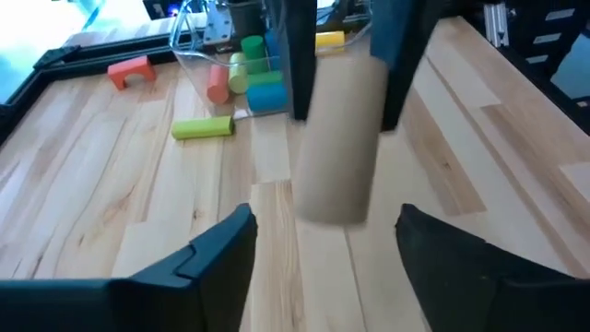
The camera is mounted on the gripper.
* **gripper lateral delta to the tan cylinder block seen at (336, 147):** 0.3 cm right.
* **vertical error from the gripper axis to the tan cylinder block seen at (336, 147), wrist view:** 2.7 cm up.
* **the tan cylinder block seen at (336, 147) camera distance:** 10.4 cm.
